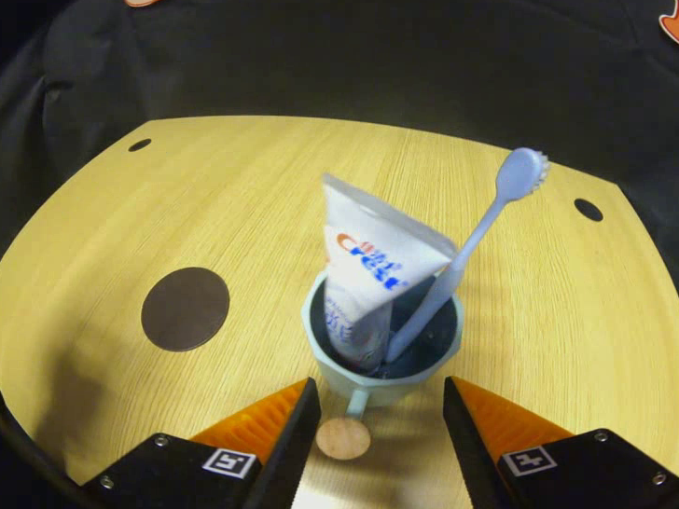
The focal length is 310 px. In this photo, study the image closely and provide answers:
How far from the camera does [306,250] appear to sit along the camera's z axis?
0.265m

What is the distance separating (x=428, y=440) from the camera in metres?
0.151

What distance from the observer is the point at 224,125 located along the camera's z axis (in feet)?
1.666

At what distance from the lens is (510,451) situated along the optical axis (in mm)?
65

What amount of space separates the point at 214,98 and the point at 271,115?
0.149 meters

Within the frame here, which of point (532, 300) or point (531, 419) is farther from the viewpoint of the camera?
point (532, 300)

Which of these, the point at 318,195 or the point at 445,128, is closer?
the point at 318,195

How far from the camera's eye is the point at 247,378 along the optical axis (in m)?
0.179

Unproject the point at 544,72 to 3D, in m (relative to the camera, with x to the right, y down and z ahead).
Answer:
(0.272, -0.294, 0.267)

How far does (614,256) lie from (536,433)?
1.073 feet

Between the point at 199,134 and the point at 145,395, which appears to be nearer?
the point at 145,395

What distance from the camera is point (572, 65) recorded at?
0.232 meters

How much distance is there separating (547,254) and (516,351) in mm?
142

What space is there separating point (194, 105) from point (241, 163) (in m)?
0.345

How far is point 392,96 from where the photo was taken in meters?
0.415

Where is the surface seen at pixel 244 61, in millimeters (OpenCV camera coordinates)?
(-186, -391, 416)

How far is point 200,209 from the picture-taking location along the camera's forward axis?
1.048 feet

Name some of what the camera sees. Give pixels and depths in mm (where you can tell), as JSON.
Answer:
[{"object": "wooden desktop", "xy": [580, 333], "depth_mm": 190}, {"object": "white toothpaste tube", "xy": [375, 263]}, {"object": "light blue toothbrush", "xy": [479, 230]}, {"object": "pale blue cup", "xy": [382, 359]}, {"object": "dark round coaster", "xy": [185, 309], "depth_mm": 222}]
